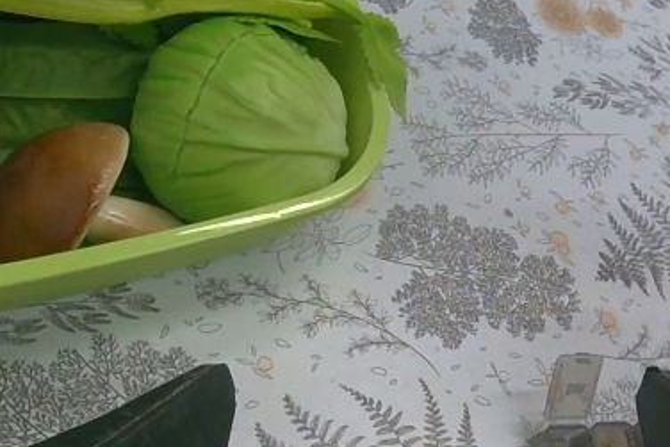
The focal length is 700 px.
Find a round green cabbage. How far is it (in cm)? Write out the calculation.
Position in the image: (239, 113)
Endpoints: (132, 139), (338, 86)
Size in the image = √((338 − 132)² + (139 − 86)²) = 213 px
Real size ≈ 9.4 cm
Depth = focal length × real size ÷ size in the image = 700 × 9.4 ÷ 213 = 30.9 cm
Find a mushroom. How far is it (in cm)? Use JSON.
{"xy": [54, 202], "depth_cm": 27.1}
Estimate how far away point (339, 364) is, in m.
0.359
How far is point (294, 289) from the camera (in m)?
0.365
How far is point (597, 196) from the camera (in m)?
0.471
